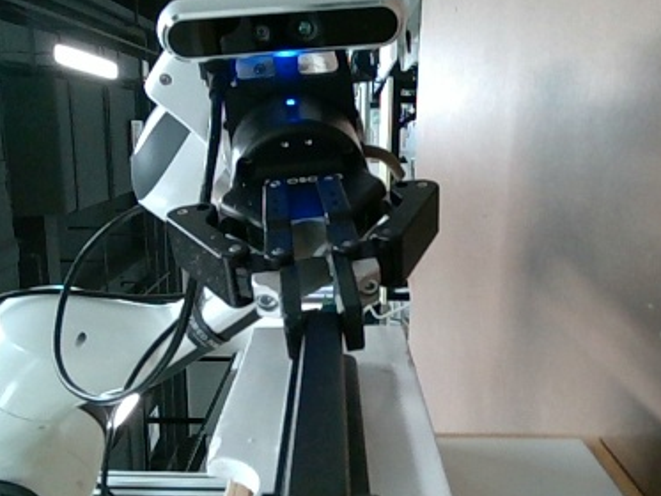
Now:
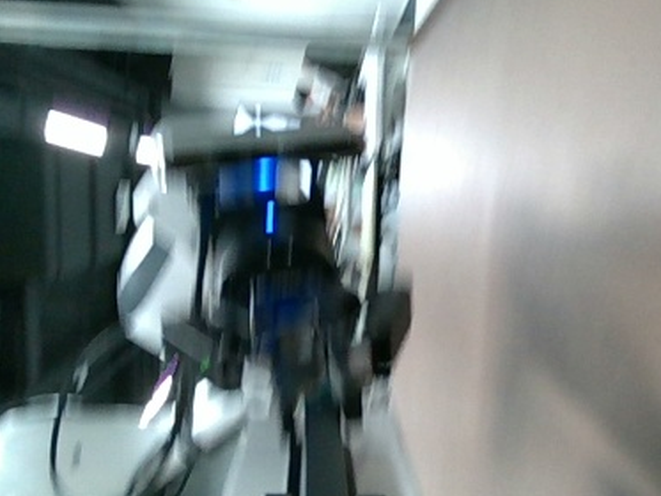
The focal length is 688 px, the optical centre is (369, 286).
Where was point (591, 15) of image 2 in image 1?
out of view
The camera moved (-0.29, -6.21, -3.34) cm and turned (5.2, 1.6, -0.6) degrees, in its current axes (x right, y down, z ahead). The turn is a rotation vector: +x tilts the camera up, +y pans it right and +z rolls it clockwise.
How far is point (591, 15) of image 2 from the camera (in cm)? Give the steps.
Same point in image 1: out of view, so can't triangulate
Depth by eye ≈ 42.8 cm
